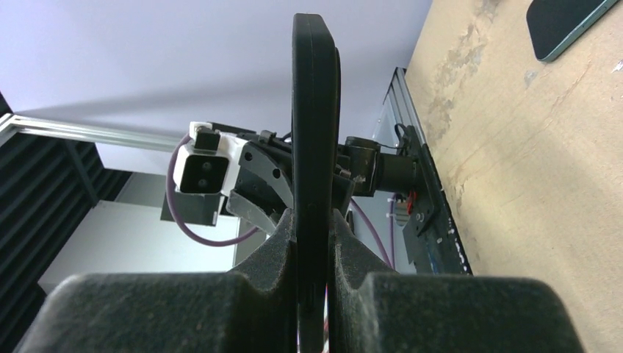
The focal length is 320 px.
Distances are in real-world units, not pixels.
The segment joining the point at column 108, row 51 and the point at column 341, row 44 has a length of 49.8 centimeters.
The segment joining the point at column 184, row 208 and the point at column 116, row 243 has a length of 214.3 centimeters.
The segment joining the point at column 289, row 102 and the point at column 393, row 334 has a length of 76.1 centimeters.
The point at column 393, row 334 has a depth from the camera of 3.0 centimeters.
